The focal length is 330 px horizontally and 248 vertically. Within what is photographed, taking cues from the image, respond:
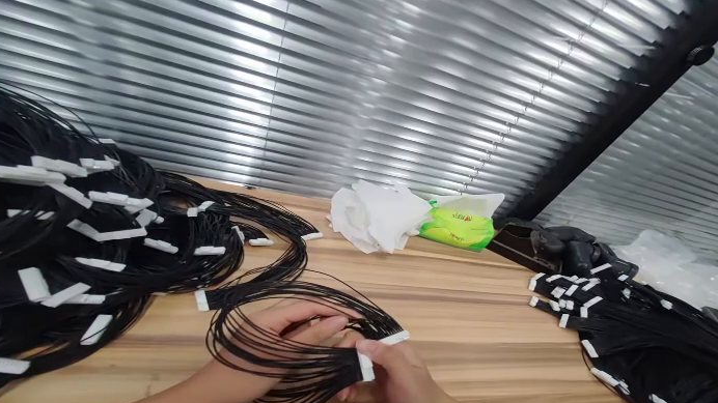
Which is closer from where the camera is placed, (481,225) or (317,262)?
(317,262)

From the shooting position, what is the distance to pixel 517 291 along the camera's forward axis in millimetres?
483

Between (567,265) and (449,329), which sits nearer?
(449,329)

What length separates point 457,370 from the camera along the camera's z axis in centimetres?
30.7

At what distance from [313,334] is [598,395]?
0.37m

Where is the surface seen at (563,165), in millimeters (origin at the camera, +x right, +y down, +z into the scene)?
(401, -95, 638)

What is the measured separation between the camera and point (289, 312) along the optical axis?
0.787 feet

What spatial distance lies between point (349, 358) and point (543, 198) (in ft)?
2.09

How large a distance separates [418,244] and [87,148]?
421mm

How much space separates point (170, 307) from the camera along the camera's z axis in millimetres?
307

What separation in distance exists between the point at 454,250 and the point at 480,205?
113mm

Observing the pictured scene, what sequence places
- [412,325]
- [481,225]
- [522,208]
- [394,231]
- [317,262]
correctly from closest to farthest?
1. [412,325]
2. [317,262]
3. [394,231]
4. [481,225]
5. [522,208]

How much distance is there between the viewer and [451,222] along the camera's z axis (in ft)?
1.86

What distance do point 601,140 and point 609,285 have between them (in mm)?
340

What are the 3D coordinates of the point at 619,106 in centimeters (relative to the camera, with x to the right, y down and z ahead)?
(43.7, -21.0, 56.0)

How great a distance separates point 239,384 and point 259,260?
0.682 feet

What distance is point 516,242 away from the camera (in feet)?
1.89

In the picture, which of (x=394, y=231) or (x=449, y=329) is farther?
(x=394, y=231)

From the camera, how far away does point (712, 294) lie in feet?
2.05

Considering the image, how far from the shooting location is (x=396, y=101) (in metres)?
6.29

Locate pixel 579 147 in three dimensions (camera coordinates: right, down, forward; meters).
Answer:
(0.413, -0.134, 0.613)

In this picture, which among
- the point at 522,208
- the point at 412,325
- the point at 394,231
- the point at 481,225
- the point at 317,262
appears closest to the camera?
the point at 412,325

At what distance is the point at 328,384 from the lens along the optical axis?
0.19m
